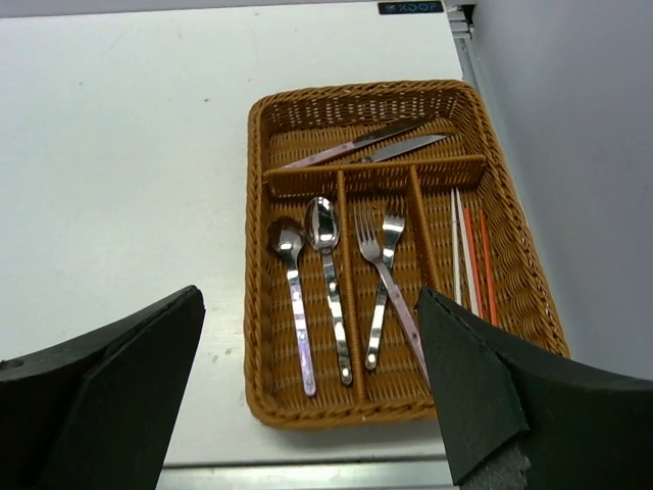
<question>What's the range from the camera to point <5, 148>?
A: 11.9 cm
B: 56.4 cm
C: 25.9 cm
D: 122.8 cm</question>
<answer>B</answer>
<question>In terms of distance to the camera, which is greater: point <55, 214> or point <473, 15>?
A: point <55, 214>
B: point <473, 15></question>
<answer>B</answer>
<question>Which one is deeper in the image, point <485, 153> or point <468, 34>?
A: point <468, 34>
B: point <485, 153></question>
<answer>A</answer>
<question>Could you estimate how far point <528, 402> is from the camera?
A: 28.0 cm
B: 3.5 cm
C: 14.0 cm
D: 7.0 cm</question>
<answer>D</answer>
<question>Guess how far point <248, 235> is from the lens.
A: 29.7 cm
B: 42.4 cm</question>
<answer>B</answer>
